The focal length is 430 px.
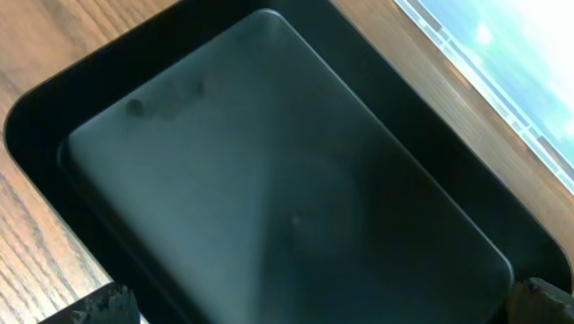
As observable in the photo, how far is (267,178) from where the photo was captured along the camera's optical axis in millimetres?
261

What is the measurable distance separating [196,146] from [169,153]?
0.016 m

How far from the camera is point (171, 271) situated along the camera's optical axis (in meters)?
0.242

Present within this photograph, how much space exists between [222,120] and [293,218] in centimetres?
7.4

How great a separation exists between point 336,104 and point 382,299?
12.4cm

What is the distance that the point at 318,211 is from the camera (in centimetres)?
25.9

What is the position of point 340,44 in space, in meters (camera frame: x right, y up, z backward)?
(0.034, 0.074, -0.267)

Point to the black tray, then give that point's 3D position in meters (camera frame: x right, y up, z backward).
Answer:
(277,205), at (-0.005, -0.026, -0.258)

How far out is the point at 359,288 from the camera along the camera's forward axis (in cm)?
25.0

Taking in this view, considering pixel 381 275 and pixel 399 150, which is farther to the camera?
pixel 399 150

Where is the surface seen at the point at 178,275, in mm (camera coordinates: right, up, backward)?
(-59, -62, -241)

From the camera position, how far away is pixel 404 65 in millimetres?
296

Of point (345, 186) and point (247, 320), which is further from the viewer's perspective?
point (345, 186)

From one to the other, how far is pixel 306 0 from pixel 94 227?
0.591 feet

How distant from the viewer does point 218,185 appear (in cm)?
25.7

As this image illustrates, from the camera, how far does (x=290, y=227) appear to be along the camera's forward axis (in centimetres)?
25.5

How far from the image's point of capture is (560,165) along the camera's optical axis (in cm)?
28.6
